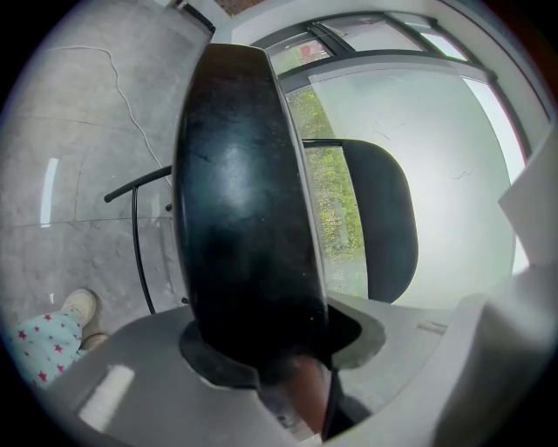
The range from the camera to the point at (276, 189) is 63 mm.
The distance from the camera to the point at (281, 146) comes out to 65 mm.
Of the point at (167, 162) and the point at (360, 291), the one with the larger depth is the point at (360, 291).
